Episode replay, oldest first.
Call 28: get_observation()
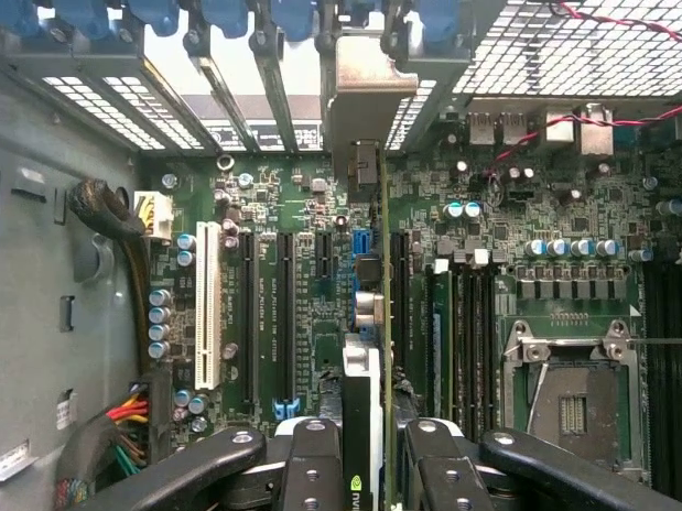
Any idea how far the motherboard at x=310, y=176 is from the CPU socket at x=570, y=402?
Approx. 189 millimetres

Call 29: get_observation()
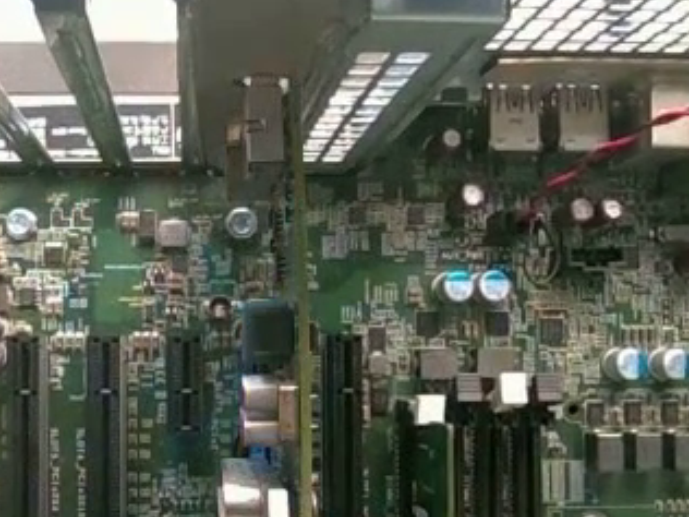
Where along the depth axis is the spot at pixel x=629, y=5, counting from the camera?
Approx. 183 millimetres

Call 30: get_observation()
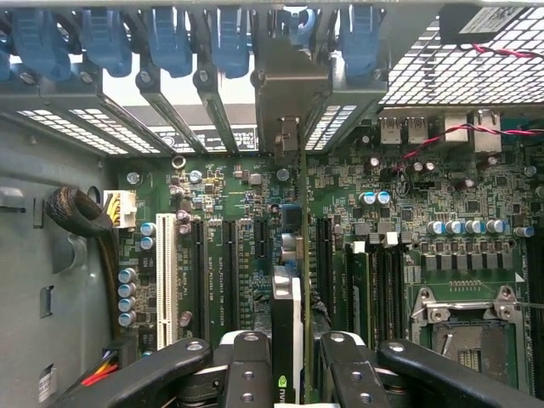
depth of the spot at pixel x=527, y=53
Approx. 123 millimetres

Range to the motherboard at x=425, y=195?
Approx. 226 millimetres

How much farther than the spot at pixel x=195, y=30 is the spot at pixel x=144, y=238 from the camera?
Approx. 107 millimetres

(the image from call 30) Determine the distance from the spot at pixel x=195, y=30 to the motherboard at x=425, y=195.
Approx. 182 millimetres

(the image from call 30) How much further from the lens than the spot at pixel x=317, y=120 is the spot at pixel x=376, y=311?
Approx. 72 millimetres

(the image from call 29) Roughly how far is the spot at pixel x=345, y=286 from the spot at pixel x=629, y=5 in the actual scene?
Approx. 94 millimetres

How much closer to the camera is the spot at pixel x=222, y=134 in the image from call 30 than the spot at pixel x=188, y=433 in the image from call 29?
41 millimetres

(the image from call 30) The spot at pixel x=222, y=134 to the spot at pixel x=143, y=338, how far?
Approx. 141 millimetres

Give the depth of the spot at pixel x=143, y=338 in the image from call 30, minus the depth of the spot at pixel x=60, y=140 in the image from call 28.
45 millimetres

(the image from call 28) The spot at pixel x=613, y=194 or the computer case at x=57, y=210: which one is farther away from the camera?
The spot at pixel x=613, y=194

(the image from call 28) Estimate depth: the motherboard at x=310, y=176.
Approx. 240 millimetres

